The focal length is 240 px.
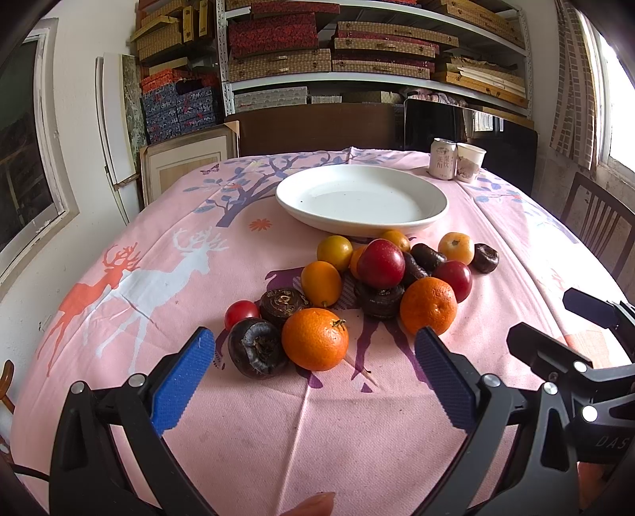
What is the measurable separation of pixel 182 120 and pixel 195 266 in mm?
1366

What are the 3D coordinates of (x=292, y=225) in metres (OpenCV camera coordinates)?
(-0.029, -0.048, 0.326)

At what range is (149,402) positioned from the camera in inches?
2.18

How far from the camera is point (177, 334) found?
0.620ft

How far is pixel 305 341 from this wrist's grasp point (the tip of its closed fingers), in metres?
0.020

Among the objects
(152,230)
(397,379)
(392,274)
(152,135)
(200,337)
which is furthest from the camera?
(152,135)

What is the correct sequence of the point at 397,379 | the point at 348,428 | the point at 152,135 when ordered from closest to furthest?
the point at 348,428, the point at 397,379, the point at 152,135

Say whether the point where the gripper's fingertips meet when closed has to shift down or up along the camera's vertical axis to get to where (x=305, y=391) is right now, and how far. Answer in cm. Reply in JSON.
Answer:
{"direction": "down", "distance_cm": 5.4}

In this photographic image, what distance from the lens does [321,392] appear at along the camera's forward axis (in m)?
0.149

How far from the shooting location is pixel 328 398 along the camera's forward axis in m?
0.145

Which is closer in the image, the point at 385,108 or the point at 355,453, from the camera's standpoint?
the point at 355,453

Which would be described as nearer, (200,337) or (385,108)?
(200,337)

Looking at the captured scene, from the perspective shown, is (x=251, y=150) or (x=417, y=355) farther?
(x=251, y=150)

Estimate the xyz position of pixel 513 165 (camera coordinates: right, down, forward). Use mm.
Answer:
(1208, -581, 1019)

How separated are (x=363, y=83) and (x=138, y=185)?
147.5 cm

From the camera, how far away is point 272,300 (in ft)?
0.636

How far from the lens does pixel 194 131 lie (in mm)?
1124

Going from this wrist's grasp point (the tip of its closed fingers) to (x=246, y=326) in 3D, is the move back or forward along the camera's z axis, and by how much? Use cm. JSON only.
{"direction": "forward", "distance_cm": 2.3}

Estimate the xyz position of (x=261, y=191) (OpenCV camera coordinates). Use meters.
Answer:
(-0.099, -0.131, 0.438)

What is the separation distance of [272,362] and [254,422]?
0.045 m

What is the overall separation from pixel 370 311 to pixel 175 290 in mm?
201

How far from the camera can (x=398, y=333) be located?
18.5 cm

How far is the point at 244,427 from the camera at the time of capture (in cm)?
12.7

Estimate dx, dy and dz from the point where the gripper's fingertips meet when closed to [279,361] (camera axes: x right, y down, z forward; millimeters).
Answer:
(-23, 32, 23)

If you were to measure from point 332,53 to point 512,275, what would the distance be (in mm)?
1292

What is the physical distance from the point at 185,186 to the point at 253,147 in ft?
2.541

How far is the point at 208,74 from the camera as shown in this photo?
1.092 meters
